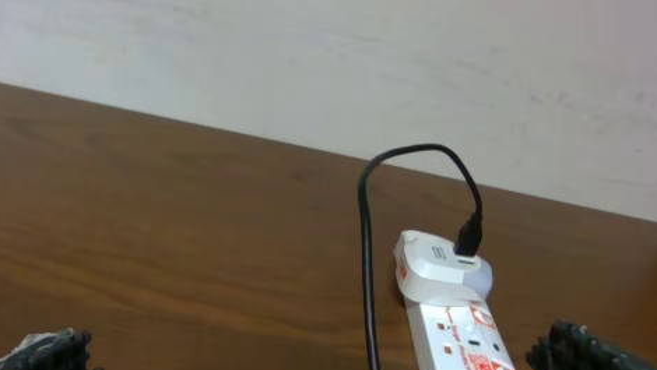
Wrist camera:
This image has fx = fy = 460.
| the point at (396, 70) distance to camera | 58.3 cm |
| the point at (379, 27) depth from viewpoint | 55.9 cm |
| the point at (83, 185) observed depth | 42.7 cm |
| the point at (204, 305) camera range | 32.3 cm |
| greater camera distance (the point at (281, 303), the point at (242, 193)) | the point at (242, 193) |
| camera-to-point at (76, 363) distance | 8.3 cm |
